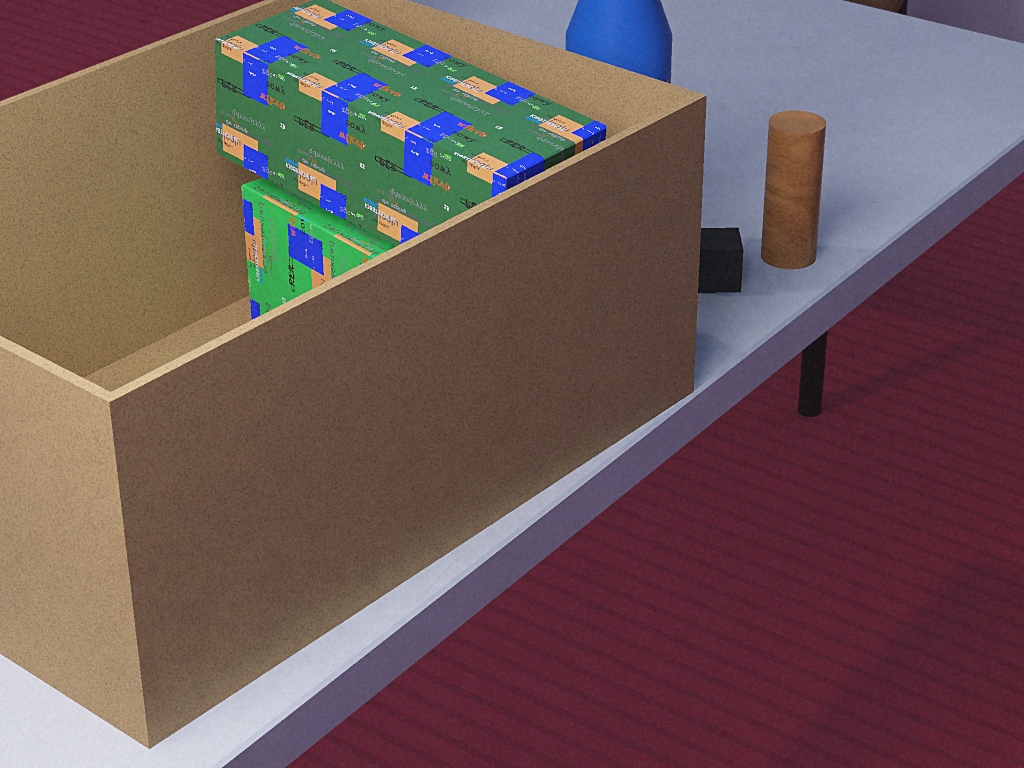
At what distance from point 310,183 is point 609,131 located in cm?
15.5

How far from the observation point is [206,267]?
1.22 meters

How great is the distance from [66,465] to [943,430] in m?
1.86

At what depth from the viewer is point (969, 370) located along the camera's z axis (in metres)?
2.72

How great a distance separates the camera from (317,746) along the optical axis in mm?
2111

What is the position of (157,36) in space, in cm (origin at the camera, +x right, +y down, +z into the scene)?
(-59.5, -58.3, 367.6)

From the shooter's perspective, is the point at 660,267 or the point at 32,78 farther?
the point at 32,78

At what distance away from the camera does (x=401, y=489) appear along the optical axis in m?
0.99

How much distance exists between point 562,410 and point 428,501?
0.10 metres

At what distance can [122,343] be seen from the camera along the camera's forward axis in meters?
1.19

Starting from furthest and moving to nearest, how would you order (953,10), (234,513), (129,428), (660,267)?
(953,10), (660,267), (234,513), (129,428)

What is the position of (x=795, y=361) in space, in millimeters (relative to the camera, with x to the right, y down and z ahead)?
(354, -28, 2738)

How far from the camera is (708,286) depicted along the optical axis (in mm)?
1255

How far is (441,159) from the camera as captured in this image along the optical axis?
3.427ft

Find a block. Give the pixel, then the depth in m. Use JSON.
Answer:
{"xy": [720, 261], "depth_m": 1.247}

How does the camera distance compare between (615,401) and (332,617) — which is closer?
(332,617)

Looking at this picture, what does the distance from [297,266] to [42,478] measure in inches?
11.68

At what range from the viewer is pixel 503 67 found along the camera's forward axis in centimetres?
115.3
